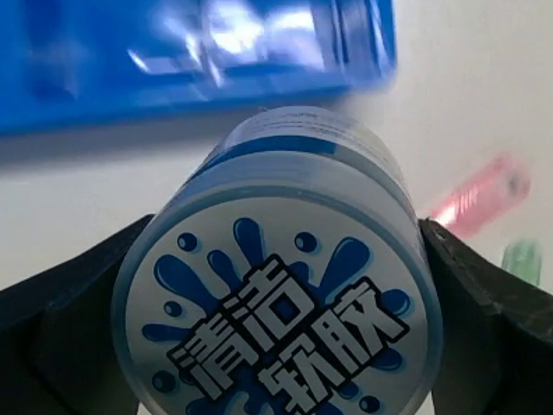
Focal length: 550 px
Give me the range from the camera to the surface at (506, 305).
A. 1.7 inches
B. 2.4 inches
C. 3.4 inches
C. 3.4 inches
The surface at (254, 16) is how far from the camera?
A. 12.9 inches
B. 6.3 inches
A. 12.9 inches
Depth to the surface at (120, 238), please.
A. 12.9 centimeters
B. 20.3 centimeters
A. 12.9 centimeters
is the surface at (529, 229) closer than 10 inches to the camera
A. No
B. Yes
A. No
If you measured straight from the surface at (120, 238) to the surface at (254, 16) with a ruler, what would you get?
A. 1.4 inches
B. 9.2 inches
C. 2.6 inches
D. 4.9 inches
B. 9.2 inches
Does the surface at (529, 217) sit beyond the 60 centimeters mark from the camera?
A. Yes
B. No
B. No
